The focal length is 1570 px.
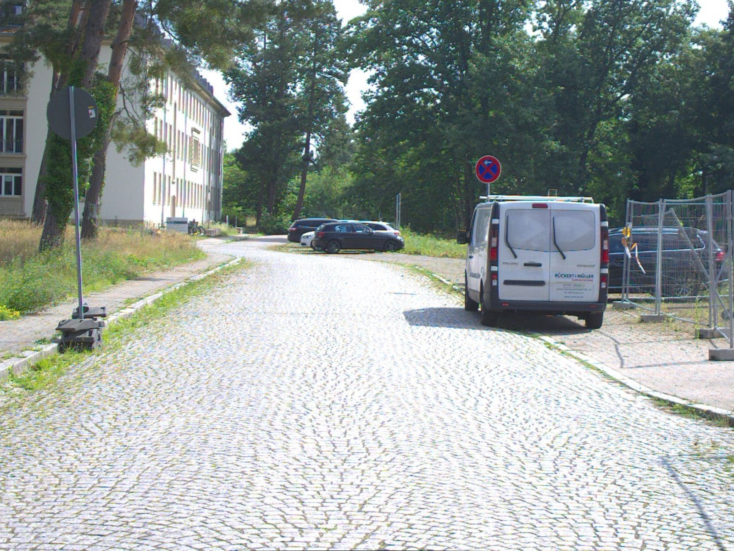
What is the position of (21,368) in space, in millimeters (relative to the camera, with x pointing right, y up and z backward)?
(-3268, -868, -14839)

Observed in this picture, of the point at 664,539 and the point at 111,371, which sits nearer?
the point at 664,539

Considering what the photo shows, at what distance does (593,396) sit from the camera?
14.6 metres

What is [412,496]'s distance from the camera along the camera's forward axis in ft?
28.7

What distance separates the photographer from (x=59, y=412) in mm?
12176

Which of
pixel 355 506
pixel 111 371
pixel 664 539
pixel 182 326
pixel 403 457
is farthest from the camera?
pixel 182 326

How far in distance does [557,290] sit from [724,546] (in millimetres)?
15556

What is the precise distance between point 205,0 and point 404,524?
91.5 ft

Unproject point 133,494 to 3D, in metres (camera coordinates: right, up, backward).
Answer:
(-1.28, -1.19, -8.61)

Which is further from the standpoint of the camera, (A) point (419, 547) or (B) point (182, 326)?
(B) point (182, 326)

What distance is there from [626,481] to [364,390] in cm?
450

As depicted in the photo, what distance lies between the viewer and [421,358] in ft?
56.2

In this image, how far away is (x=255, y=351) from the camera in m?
17.4

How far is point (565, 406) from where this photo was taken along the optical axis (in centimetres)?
1362

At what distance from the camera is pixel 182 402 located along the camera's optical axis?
42.8 feet

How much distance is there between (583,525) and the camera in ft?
26.7

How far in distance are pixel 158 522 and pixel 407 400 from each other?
561 centimetres

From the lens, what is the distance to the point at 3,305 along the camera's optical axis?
808 inches

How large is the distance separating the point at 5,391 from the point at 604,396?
5433 millimetres

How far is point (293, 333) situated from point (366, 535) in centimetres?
1261

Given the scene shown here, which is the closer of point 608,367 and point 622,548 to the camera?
point 622,548

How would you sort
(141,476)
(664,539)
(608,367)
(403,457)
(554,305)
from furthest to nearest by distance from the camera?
(554,305) > (608,367) > (403,457) > (141,476) > (664,539)

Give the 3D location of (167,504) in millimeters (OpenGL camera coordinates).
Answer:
(-1066, -1212, -8376)
